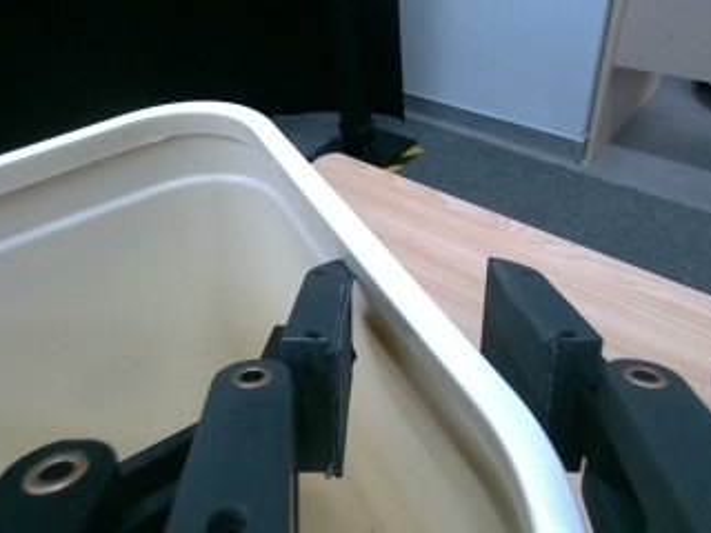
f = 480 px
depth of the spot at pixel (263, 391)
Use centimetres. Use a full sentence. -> The z-distance from the camera to the spot at pixel (263, 391) is 6 cm.
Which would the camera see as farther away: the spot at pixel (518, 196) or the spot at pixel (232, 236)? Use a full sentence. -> Of the two, the spot at pixel (518, 196) and the spot at pixel (232, 236), the farther is the spot at pixel (518, 196).
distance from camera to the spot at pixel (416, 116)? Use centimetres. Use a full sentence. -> Looking through the camera, the spot at pixel (416, 116) is about 190 cm away.
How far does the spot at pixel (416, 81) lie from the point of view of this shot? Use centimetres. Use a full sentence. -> In camera coordinates, the spot at pixel (416, 81) has a depth of 183 cm.
